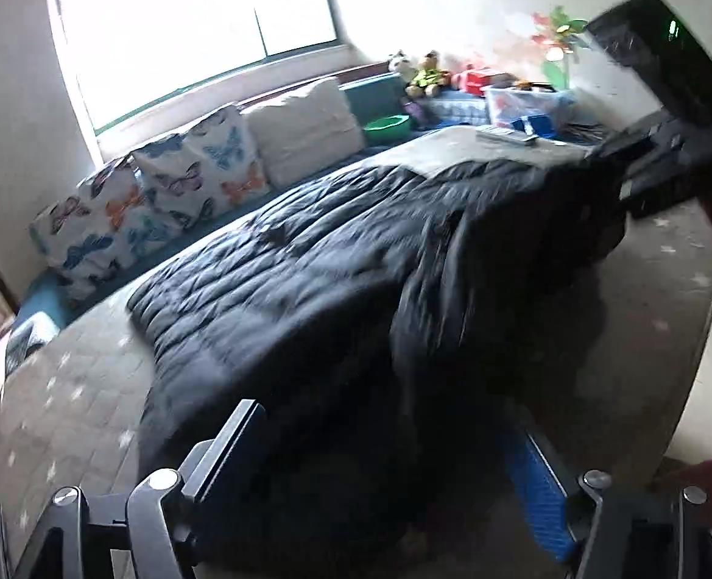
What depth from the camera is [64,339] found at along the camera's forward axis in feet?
1.638

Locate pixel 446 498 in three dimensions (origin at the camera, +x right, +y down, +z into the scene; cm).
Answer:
(5.3, 12.6, 19.7)

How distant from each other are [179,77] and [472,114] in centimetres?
203.3

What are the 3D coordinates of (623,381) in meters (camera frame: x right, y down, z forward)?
(0.197, 0.067, 0.222)

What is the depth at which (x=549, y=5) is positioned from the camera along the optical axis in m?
1.319

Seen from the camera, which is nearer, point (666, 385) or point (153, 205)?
point (666, 385)

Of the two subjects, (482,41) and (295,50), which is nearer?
(482,41)

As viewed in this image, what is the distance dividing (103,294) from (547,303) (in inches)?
66.11

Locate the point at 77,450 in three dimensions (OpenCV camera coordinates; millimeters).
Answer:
(-303, 167, 295)

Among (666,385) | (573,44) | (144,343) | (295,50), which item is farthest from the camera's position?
(295,50)

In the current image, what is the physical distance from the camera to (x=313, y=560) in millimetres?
172

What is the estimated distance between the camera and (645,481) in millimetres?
161

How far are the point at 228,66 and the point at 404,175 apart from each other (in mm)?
2637

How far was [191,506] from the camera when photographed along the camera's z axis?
0.074m

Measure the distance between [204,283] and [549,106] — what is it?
1717mm

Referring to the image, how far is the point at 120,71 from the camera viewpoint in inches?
74.97

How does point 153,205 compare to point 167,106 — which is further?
point 167,106

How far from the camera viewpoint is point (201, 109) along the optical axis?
88.46 inches

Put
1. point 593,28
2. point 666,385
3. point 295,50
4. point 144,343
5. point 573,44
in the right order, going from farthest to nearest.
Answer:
point 295,50
point 573,44
point 144,343
point 666,385
point 593,28

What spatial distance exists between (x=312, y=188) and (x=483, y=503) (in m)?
0.477

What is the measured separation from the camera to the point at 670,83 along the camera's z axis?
0.392ft

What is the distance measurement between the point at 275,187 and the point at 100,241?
90.7 cm

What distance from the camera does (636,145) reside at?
14.7 centimetres
